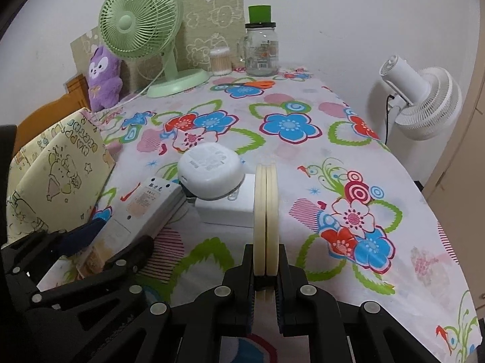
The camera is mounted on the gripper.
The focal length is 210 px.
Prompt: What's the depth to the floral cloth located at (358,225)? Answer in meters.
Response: 0.156

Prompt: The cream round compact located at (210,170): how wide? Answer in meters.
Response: 0.043

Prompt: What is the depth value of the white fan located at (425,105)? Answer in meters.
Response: 0.406

